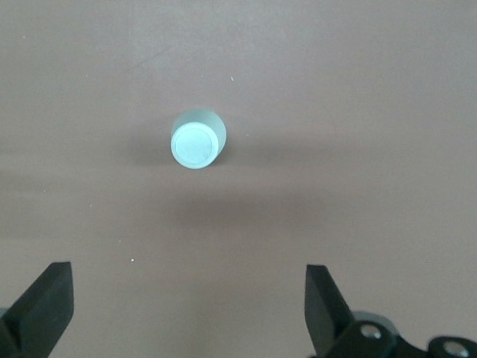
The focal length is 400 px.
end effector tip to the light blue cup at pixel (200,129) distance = 30 cm
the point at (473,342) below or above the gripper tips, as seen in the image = below
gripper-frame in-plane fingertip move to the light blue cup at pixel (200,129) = left by 1 cm; up by 3 cm
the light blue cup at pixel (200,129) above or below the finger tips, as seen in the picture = above
